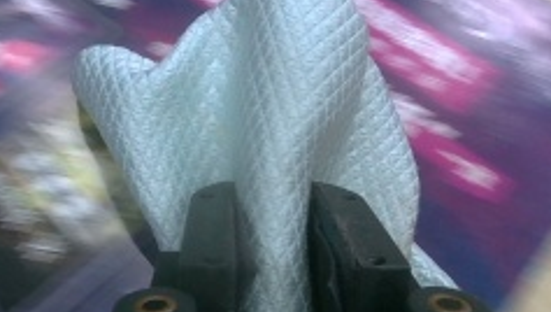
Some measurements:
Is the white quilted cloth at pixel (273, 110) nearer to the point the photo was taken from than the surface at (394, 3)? Yes
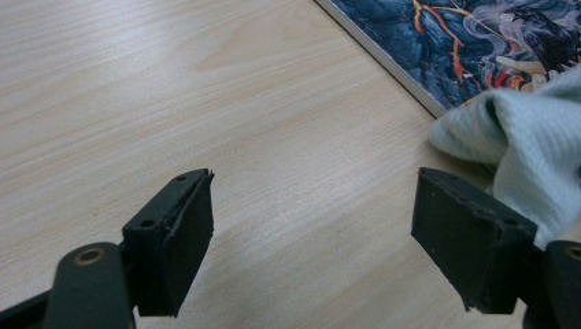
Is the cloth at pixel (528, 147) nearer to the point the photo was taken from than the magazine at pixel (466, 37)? Yes
